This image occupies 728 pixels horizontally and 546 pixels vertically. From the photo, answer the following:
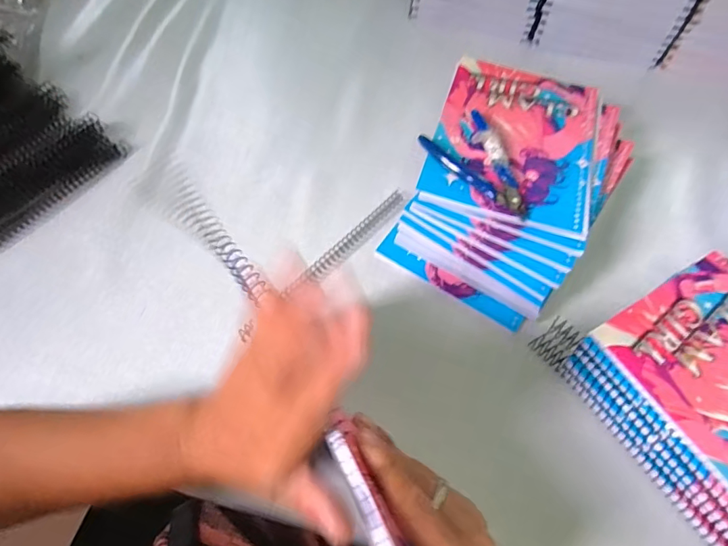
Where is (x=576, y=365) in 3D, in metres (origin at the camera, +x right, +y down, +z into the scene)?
(0.170, 0.074, 0.375)

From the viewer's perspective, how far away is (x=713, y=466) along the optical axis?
31.4cm

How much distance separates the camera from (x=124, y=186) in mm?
478

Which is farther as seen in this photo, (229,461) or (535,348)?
(535,348)

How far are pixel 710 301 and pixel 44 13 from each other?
2.712ft

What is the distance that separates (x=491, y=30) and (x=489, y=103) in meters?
0.20

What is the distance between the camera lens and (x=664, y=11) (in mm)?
528

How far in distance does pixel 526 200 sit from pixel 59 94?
0.51m

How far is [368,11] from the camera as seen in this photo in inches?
25.05

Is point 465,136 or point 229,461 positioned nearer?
point 229,461

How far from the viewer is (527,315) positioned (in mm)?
404

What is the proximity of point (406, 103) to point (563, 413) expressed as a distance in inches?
14.39

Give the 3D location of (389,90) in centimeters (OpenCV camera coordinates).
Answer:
(3.0, -21.5, 55.3)

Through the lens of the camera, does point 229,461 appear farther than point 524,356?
No

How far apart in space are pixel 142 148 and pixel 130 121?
0.126ft

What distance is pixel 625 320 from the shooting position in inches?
14.32

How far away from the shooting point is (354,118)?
0.53 meters

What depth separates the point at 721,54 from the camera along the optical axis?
22.02 inches

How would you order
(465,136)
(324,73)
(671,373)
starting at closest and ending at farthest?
(671,373) → (465,136) → (324,73)

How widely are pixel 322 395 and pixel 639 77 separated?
2.031ft

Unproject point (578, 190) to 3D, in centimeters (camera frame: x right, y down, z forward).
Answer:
(19.2, -7.4, 41.9)

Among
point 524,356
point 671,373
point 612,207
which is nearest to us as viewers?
point 671,373

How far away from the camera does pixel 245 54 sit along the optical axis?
57.7cm
